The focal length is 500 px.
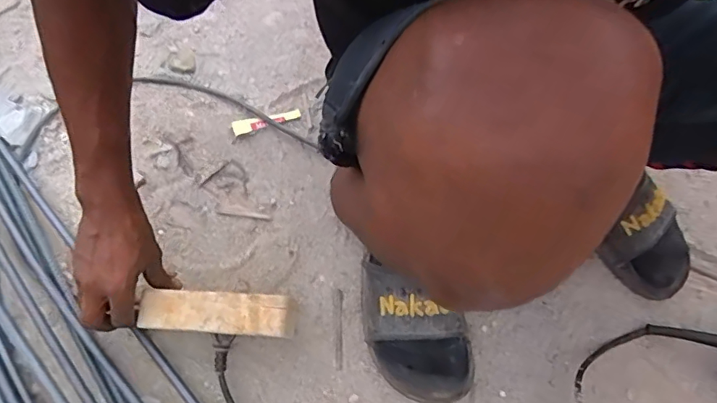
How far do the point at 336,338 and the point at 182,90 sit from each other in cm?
41.1

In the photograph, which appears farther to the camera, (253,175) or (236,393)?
(253,175)

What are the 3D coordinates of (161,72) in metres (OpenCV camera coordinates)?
(-0.286, -0.187, 0.730)

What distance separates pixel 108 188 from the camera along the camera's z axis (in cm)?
45.9

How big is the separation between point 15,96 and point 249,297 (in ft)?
1.618

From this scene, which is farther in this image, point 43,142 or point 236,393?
point 43,142

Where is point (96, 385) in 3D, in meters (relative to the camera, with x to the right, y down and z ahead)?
(-0.274, 0.193, 0.525)

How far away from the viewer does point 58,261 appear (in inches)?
23.40

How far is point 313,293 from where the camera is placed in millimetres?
581

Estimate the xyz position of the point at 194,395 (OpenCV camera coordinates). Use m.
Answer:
(-0.172, 0.203, 0.526)

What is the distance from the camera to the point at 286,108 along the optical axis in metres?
0.704

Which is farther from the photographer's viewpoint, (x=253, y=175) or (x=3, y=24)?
(x=3, y=24)

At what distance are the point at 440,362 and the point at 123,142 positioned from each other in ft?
1.227

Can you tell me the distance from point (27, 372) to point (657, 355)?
0.688 metres

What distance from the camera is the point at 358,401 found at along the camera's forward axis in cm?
52.7

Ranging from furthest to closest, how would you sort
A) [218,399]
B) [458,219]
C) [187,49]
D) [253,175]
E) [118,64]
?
1. [187,49]
2. [253,175]
3. [218,399]
4. [118,64]
5. [458,219]

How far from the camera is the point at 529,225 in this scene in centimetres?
16.5

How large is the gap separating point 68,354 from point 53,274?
10.2cm

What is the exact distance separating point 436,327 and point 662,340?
0.278m

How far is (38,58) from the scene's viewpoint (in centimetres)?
75.5

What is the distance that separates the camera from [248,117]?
27.14 inches

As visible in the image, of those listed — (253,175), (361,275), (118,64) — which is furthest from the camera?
(253,175)

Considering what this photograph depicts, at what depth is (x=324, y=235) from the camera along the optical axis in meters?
0.612
